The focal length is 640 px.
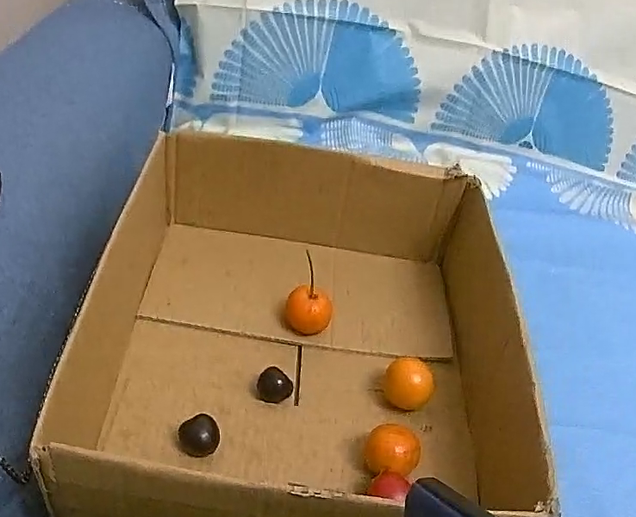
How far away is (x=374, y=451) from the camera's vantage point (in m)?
0.409

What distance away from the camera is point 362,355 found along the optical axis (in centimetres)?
51.4

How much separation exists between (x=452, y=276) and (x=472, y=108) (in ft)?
1.137

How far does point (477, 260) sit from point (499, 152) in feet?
1.269

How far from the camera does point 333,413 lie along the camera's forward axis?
1.525 ft

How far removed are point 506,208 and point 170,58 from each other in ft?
1.473

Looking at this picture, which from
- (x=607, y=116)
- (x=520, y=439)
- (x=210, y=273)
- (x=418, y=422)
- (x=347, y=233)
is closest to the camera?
(x=520, y=439)

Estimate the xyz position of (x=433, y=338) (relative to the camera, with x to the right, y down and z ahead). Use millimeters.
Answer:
(98, 65, 536)

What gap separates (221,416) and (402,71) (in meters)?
0.544

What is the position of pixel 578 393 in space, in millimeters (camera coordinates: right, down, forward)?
(246, 117, 552)

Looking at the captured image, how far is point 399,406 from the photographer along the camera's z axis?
46.5 centimetres

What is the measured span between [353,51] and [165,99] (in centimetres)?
25.1

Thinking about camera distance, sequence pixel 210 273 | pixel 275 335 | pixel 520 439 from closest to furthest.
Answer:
pixel 520 439
pixel 275 335
pixel 210 273

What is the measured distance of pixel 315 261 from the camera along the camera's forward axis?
0.594 m

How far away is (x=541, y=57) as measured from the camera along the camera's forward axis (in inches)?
31.65

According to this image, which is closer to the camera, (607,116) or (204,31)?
(204,31)

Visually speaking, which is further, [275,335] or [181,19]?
[181,19]

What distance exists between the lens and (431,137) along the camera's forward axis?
0.854 meters

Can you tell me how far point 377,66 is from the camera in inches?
31.94

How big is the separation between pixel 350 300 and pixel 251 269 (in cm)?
9.2

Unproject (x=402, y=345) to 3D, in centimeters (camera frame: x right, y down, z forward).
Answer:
(7.1, 7.1, 52.7)

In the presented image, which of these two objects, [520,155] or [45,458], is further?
[520,155]

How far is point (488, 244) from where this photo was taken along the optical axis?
1.664ft
